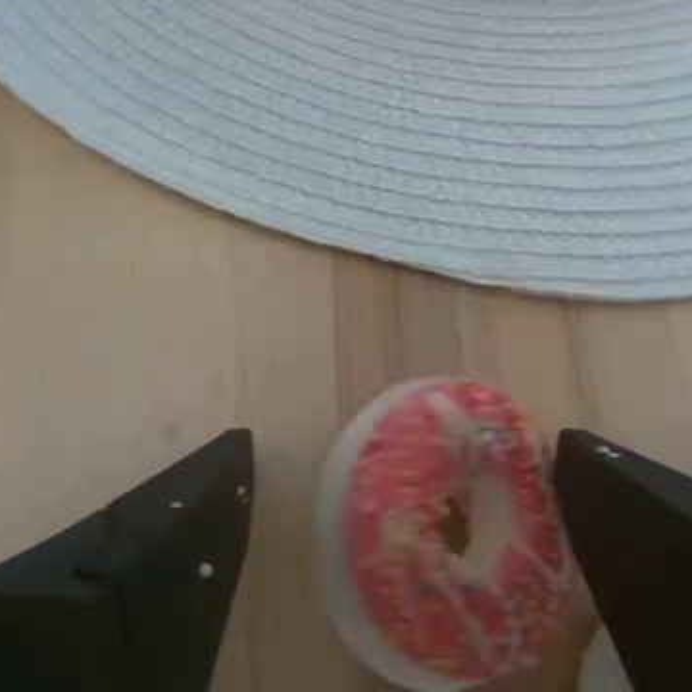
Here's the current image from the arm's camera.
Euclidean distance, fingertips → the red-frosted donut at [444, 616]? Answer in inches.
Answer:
I'd put it at 1.0 inches.
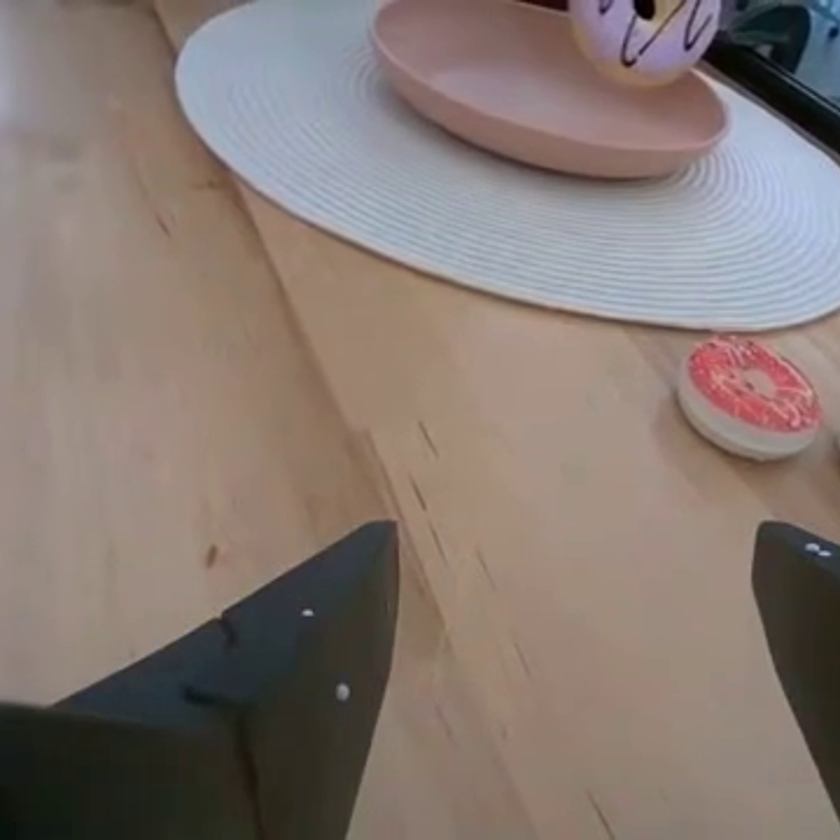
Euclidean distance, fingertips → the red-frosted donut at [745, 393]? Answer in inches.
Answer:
I'd put it at 6.0 inches.
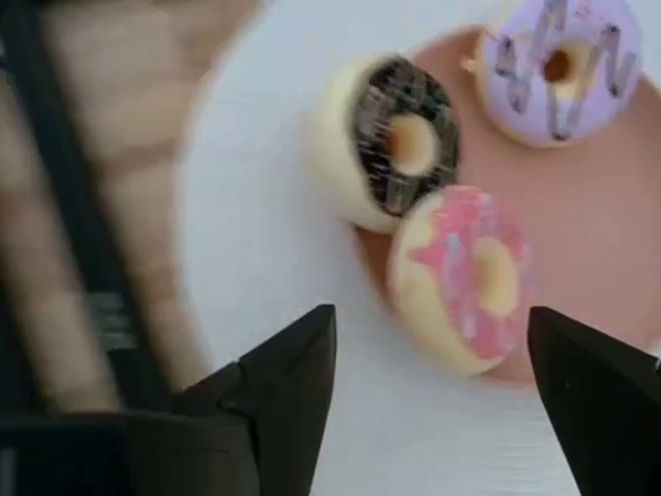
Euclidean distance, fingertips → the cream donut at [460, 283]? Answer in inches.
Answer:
I'd put it at 3.2 inches.
